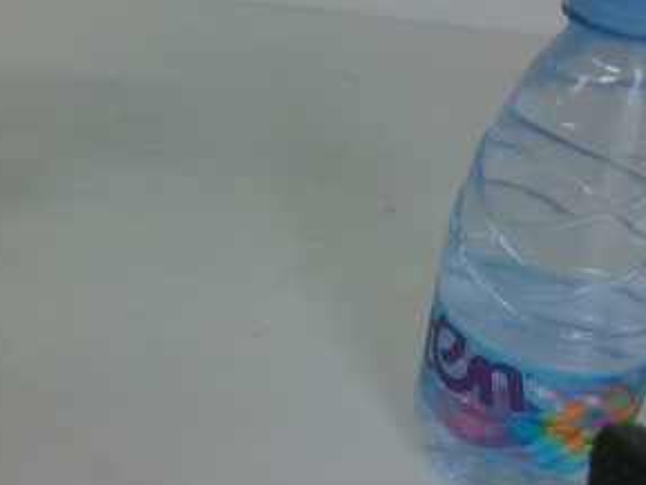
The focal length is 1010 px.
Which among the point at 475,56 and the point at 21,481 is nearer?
the point at 21,481

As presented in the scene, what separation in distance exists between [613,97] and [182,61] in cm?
35.8

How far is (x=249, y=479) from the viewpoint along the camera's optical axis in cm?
31.0

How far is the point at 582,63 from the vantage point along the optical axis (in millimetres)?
234

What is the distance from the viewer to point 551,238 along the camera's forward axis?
0.828ft

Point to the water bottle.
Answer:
(566,267)

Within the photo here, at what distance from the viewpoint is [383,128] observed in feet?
1.669

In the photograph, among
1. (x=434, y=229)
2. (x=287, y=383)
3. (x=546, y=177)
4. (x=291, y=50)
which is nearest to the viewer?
(x=546, y=177)

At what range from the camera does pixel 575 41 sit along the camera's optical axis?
23.3cm

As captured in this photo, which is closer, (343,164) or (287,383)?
(287,383)

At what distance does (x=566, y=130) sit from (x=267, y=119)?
0.280 metres

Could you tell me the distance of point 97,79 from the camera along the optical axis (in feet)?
1.723

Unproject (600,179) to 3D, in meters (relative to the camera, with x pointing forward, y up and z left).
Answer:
(0.241, 0.015, -0.064)

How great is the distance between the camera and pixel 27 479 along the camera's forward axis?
30.1 cm

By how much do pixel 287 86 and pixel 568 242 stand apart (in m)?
0.312

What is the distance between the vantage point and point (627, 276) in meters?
0.254

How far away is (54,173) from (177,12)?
0.204 meters

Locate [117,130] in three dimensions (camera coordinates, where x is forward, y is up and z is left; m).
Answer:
(0.478, 0.054, 0.099)
